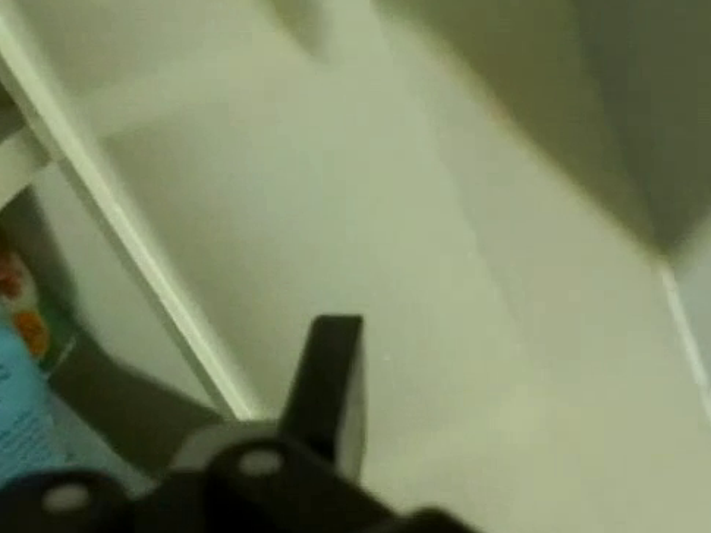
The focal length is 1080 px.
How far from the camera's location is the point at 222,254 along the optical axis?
47.9cm

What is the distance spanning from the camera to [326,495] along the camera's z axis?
4.32 inches

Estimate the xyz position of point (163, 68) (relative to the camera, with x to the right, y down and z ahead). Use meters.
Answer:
(-0.075, -0.079, 0.430)

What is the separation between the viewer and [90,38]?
43.5 centimetres

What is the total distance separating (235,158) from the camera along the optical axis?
446 millimetres

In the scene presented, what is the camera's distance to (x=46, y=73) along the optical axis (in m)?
0.453

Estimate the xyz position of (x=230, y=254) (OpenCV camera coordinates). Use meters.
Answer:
(-0.054, -0.006, 0.478)

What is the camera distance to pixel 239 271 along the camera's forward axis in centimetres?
48.2

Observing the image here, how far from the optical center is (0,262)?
562 millimetres

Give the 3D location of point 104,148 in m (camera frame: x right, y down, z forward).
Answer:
(-0.106, -0.050, 0.467)

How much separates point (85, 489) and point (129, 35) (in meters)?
0.340

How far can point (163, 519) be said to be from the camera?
0.381 feet

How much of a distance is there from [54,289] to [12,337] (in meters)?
0.113

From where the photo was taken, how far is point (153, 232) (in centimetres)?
48.5
